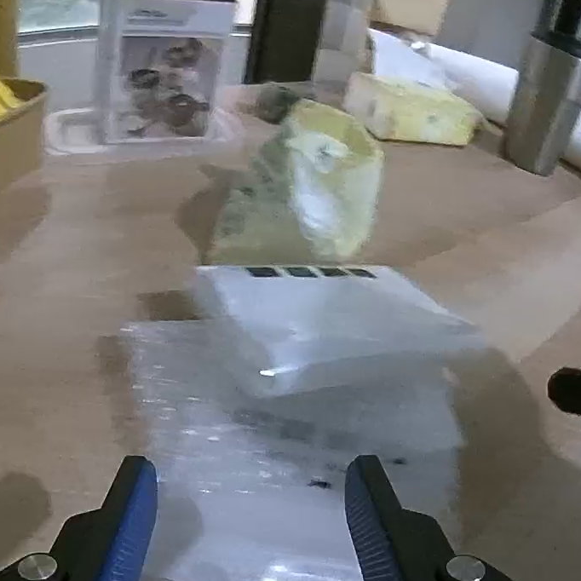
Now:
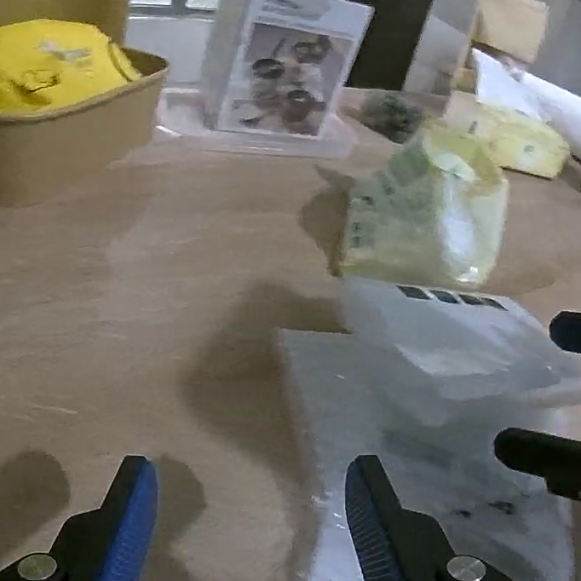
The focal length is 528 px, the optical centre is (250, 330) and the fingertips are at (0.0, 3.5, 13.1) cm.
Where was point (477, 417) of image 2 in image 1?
[342, 386]
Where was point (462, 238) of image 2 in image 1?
[320, 212]
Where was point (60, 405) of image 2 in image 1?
out of view
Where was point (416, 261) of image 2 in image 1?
[274, 242]
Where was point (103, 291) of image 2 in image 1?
out of view
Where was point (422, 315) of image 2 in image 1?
[271, 293]
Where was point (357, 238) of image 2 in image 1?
[227, 228]
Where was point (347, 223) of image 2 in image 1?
[219, 215]
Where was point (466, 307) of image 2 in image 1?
[326, 280]
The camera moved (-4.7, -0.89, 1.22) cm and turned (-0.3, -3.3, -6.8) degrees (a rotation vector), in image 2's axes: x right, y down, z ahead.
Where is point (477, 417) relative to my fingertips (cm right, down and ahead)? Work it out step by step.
Same point in image 1: (342, 386)
Lens distortion: too large to triangulate
Estimated depth ≈ 21.5 cm
Right of the camera ≈ 10.0 cm
Down from the camera ≈ 3.8 cm
Offset = (right, down, depth) - fingertips = (10.0, 3.8, 21.5) - (0.0, 3.5, 13.1) = (10.0, 0.3, 8.4) cm
Is that point where the fingertips would close? no
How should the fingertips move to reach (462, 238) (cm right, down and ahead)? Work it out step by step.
Same point in image 1: (320, 212)
Lens distortion: too large to triangulate
Estimated depth ≈ 24.9 cm
Right of the camera ≈ 10.7 cm
Down from the camera ≈ -4.7 cm
Offset = (right, down, depth) - fingertips = (10.7, -4.7, 24.9) - (0.0, 3.5, 13.1) = (10.7, -8.2, 11.8) cm
Is that point where the fingertips would close? no
